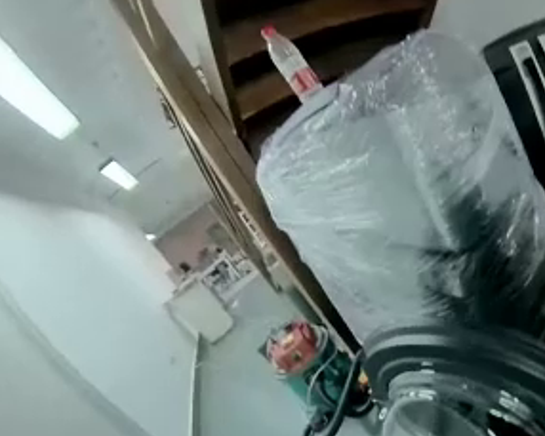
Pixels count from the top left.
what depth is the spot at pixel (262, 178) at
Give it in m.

Roughly 0.911m.

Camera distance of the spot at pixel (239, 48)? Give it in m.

Roughly 1.138m.

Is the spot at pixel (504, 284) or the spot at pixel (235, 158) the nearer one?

The spot at pixel (504, 284).

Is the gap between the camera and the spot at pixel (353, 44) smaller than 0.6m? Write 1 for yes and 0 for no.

0

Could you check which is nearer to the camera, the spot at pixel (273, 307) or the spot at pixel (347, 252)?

The spot at pixel (347, 252).

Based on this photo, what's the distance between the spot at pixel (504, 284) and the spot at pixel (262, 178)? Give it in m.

Roughly 0.723m.

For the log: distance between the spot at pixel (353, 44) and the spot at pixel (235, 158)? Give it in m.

Roughly 0.850m.

